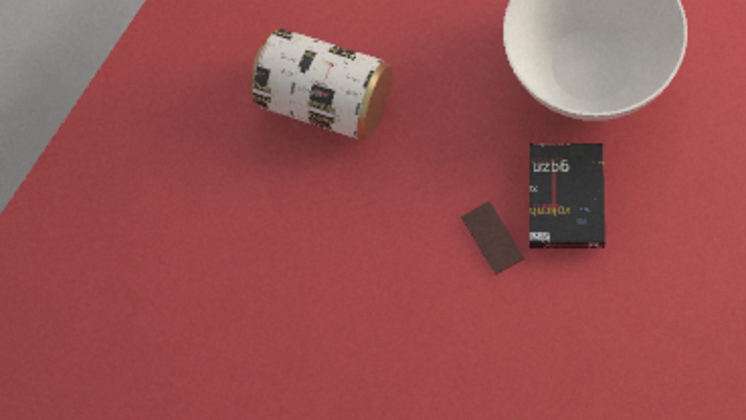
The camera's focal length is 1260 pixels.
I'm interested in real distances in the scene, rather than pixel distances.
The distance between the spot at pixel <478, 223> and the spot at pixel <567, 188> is 8.5 cm.
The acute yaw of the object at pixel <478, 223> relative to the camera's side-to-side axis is 62 degrees.
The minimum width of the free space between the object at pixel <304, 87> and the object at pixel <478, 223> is 11.0 cm.
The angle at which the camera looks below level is 72 degrees.
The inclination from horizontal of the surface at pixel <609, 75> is 0 degrees.
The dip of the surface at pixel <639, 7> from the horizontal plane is 57 degrees.
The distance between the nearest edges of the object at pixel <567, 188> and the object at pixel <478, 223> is 0.9 cm.
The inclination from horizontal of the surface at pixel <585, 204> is 0 degrees.
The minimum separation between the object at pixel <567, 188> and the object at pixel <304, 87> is 13.9 cm.
